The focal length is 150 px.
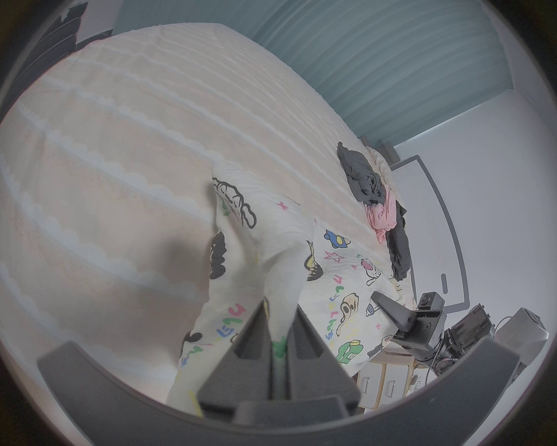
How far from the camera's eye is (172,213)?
0.122 meters

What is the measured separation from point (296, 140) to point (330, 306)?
346mm

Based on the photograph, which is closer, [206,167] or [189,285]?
[189,285]

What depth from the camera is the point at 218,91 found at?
0.712ft

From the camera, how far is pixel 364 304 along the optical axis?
5.65 inches

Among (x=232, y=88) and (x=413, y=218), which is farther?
(x=413, y=218)

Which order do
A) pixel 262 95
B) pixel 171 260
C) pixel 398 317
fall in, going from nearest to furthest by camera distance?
pixel 171 260
pixel 398 317
pixel 262 95

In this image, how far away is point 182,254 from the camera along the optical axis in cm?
11.9

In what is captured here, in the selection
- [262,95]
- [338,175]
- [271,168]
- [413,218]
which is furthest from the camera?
[413,218]

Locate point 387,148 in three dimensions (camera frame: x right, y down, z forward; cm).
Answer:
(127.4, -86.2, 139.4)

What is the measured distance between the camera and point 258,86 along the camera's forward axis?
31.8 cm

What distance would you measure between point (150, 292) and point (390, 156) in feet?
6.657

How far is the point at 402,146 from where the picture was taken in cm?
132.4

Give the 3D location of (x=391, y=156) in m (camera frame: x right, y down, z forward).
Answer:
(1.286, -0.754, 1.351)

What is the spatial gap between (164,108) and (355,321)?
35.5 centimetres

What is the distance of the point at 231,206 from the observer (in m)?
0.113

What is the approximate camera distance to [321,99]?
2.625 ft

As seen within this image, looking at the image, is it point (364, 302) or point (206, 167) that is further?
point (206, 167)

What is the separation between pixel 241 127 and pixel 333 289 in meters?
0.267

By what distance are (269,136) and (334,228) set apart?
0.749 ft

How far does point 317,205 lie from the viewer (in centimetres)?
29.4

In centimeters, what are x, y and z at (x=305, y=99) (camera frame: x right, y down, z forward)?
(12.6, -54.6, 54.4)

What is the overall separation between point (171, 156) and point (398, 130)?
2101 mm
